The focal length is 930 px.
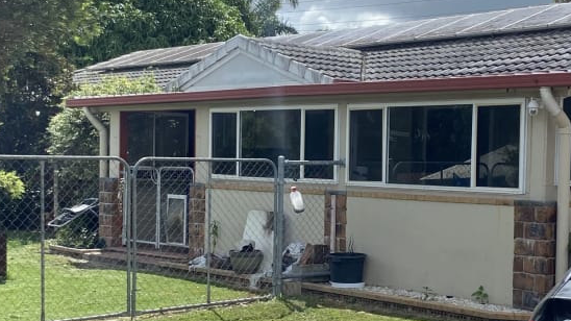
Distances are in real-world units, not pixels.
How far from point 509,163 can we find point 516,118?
0.49m

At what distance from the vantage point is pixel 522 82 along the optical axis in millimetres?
9318

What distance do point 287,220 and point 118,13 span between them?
700 inches

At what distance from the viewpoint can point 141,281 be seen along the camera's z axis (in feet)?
41.3

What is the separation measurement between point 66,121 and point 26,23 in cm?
1371

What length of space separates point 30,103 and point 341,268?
1518 cm

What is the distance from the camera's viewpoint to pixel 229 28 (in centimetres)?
3138

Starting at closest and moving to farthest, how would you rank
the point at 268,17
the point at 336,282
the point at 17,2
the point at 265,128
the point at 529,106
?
1. the point at 17,2
2. the point at 529,106
3. the point at 336,282
4. the point at 265,128
5. the point at 268,17

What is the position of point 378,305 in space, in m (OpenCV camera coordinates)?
(1.07, 1.67, 10.62)

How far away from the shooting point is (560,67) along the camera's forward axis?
34.9 feet

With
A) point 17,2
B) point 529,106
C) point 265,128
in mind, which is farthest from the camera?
point 265,128

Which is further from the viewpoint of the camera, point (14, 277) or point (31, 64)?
point (14, 277)

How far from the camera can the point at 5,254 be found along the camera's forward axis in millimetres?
12716

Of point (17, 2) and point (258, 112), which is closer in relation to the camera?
point (17, 2)

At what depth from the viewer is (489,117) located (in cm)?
1019

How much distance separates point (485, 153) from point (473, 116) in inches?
17.3

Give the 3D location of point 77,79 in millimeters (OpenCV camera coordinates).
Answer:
(-5209, -2014, 23985)

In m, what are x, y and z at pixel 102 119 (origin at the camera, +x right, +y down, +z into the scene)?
(-3.25, -0.72, 16.94)

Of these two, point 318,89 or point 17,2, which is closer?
point 17,2

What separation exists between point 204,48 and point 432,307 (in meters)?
14.3

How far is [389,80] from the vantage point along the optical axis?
36.5ft

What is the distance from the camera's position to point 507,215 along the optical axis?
989 centimetres

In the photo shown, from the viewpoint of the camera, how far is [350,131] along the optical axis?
468 inches
